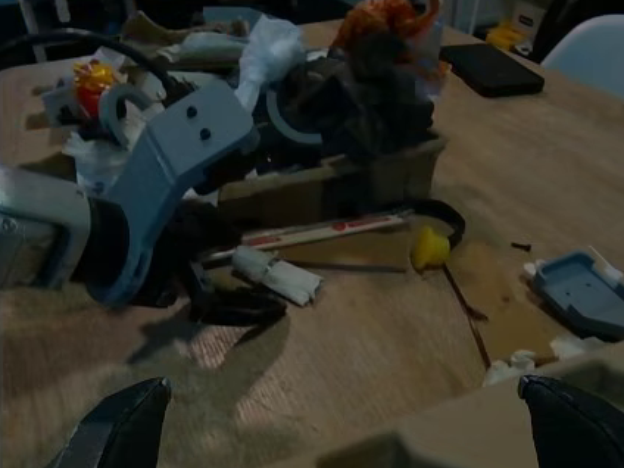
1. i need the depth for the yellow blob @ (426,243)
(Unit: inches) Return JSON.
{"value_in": 16.6}
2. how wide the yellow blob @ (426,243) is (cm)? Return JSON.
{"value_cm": 2.7}
